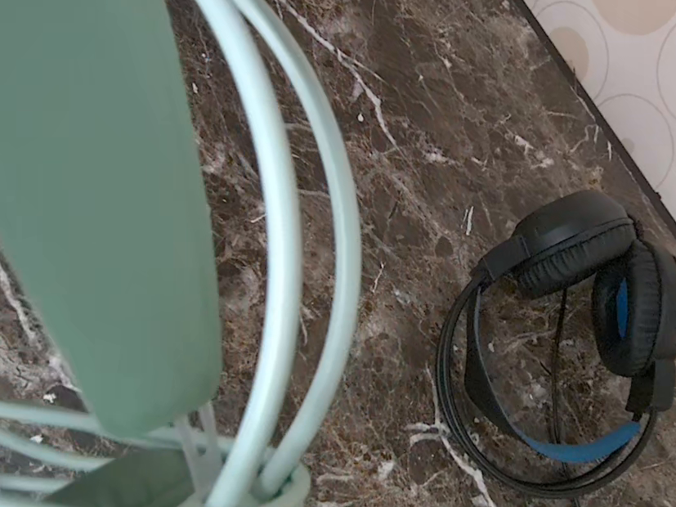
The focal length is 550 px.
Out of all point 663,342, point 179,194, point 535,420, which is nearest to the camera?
point 179,194

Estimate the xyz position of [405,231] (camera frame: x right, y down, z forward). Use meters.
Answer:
(0.057, -0.016, 0.447)

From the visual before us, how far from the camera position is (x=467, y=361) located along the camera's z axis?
39.3cm

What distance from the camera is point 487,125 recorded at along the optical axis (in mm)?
496

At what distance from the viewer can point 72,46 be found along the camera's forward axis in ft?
0.393

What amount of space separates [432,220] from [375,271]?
0.066m

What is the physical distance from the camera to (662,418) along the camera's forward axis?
0.423 meters

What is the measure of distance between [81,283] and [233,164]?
1.091 feet

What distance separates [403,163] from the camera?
468 millimetres

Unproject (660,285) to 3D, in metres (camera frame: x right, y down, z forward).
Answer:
(0.234, 0.020, 0.357)

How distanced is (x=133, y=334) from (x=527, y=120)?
461mm

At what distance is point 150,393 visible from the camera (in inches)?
4.92

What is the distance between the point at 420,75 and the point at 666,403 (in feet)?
1.094

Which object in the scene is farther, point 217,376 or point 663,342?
point 663,342

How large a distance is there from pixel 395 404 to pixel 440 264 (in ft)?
0.370

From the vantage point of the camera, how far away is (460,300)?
1.254 ft

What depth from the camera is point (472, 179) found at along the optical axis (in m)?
0.474

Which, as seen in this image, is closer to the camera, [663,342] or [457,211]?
[663,342]

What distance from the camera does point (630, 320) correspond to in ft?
1.194

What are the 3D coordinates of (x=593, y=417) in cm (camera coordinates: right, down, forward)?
(21.2, 12.8, 41.4)

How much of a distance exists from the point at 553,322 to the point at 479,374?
0.107m

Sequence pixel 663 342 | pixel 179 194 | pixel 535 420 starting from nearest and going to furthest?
pixel 179 194 → pixel 663 342 → pixel 535 420

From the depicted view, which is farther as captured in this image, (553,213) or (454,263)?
(454,263)
